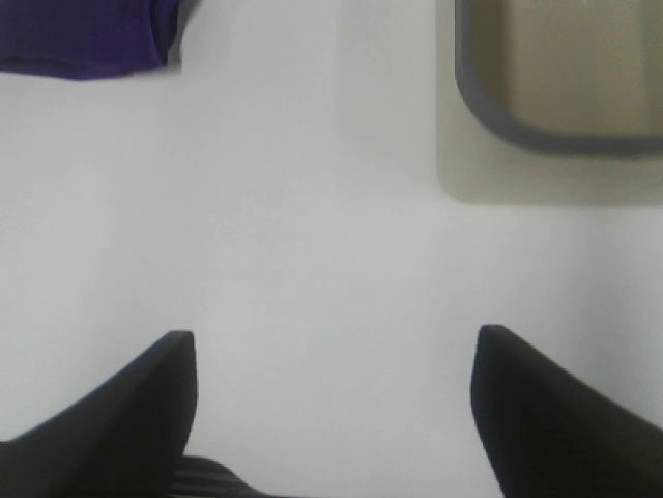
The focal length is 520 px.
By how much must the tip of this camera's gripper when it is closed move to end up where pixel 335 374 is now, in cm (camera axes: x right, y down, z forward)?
(0.3, 8.5, 30.3)

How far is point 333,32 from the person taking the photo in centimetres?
47.7

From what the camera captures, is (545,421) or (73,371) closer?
(545,421)

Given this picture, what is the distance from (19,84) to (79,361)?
26.7 centimetres

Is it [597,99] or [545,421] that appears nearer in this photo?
[545,421]

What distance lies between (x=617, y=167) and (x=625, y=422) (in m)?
0.218

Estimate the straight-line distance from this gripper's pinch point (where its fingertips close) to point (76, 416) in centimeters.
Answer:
5.6

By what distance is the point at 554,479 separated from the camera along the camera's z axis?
0.084 metres

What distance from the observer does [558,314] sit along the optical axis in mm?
417

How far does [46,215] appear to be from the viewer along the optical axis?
1.541ft

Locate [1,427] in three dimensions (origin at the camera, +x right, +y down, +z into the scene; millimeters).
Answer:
(-277, 165, 439)

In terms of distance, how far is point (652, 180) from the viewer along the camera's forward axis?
0.294 metres

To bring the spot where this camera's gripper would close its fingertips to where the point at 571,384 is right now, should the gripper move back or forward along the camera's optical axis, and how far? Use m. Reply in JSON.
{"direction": "back", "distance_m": 0.029}

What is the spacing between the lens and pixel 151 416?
0.093 meters

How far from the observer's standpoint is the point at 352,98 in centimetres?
46.4

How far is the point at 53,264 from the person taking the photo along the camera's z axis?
0.461 metres

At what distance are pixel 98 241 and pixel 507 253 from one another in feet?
1.153

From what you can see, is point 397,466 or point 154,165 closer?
point 397,466

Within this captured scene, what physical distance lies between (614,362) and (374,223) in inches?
8.51

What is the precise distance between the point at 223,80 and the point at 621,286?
0.382 meters

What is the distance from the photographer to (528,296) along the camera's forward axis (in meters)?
0.421

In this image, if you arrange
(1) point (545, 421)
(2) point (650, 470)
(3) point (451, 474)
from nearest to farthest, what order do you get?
1. (2) point (650, 470)
2. (1) point (545, 421)
3. (3) point (451, 474)

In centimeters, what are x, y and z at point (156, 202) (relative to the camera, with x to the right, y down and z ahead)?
(-15.5, -2.5, 46.3)

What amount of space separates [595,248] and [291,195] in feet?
0.834

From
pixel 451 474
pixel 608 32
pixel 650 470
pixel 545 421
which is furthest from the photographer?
pixel 608 32

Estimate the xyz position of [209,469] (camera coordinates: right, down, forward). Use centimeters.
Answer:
(-9.8, 19.0, 41.8)

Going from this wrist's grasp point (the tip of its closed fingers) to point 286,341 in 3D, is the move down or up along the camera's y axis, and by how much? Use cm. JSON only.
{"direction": "down", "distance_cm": 6.1}
